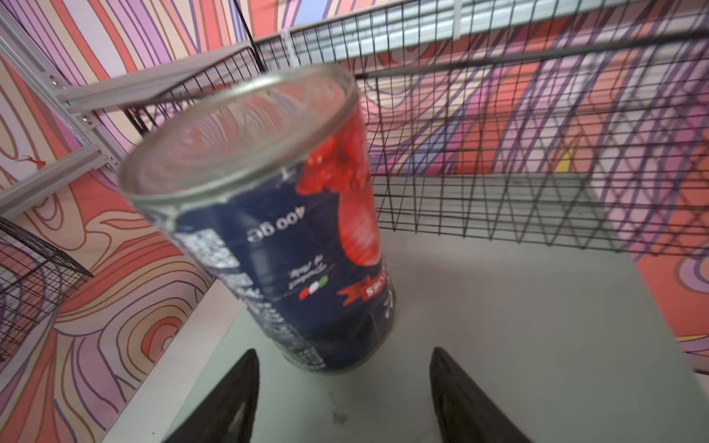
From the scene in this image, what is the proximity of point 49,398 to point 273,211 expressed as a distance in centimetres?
71.5

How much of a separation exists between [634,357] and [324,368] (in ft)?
0.413

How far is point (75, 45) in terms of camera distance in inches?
14.99

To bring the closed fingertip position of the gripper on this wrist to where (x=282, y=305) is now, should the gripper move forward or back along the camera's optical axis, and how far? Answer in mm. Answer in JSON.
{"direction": "back", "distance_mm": 18}

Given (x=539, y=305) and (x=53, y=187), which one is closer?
(x=539, y=305)

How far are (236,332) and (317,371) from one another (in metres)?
0.059

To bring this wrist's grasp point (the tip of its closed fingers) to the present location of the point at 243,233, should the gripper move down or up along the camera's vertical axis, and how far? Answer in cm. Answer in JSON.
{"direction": "up", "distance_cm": 4.8}

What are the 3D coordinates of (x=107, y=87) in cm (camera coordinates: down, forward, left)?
(-19.2, 38.0, 35.6)

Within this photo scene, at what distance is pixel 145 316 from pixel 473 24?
0.775 m

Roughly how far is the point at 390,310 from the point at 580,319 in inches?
3.29

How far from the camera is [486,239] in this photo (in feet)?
0.495

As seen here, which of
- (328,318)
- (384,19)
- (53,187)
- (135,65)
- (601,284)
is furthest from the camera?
(53,187)

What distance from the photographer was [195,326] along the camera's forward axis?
0.602 m

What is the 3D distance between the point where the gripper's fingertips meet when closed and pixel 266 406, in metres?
0.054

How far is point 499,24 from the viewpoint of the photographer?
0.185m

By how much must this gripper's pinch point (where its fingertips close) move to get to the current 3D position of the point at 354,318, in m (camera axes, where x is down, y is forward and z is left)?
(-0.014, 0.004, -0.007)

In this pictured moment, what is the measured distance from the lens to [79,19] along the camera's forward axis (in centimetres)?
35.1

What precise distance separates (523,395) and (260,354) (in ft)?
0.405

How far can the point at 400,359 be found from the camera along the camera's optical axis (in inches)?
4.67

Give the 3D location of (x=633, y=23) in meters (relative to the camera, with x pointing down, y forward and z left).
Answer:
(-0.145, 0.195, -0.231)

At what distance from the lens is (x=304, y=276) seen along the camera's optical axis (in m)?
0.072

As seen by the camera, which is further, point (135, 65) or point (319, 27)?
point (135, 65)

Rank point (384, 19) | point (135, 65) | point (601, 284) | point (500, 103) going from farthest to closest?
point (135, 65) → point (500, 103) → point (384, 19) → point (601, 284)

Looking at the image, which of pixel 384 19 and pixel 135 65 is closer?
pixel 384 19

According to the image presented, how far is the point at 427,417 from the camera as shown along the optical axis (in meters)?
0.102

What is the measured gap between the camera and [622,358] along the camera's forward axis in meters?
0.098

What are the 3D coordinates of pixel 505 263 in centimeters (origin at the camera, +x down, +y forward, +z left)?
(2.2, 13.7, -9.2)
